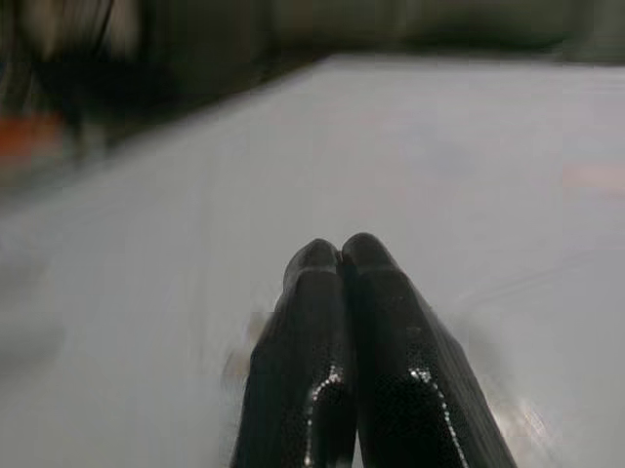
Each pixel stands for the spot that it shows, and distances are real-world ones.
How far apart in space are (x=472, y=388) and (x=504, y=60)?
4.224 ft

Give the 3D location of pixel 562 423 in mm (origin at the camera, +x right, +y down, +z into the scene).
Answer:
(73, 58, 117)

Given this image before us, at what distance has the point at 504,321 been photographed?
0.148m

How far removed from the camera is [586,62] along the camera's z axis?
1030mm

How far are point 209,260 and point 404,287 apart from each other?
13.1 cm

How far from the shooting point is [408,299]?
6.9cm

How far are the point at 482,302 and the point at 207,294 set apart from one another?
0.111 metres

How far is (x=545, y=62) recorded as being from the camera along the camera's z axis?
106.4cm

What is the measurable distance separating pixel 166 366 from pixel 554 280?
6.11 inches

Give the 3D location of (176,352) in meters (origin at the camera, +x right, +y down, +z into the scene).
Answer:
(-0.048, 0.044, 0.140)

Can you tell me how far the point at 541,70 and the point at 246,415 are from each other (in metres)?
1.019

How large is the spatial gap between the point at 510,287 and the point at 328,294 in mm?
123

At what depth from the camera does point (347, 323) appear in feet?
0.218

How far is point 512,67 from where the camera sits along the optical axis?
0.892 m

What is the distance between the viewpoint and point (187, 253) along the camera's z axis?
0.192m

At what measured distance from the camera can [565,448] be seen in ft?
0.365

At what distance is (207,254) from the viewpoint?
0.626ft

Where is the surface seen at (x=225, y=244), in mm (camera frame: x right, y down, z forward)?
(-43, 9, 198)
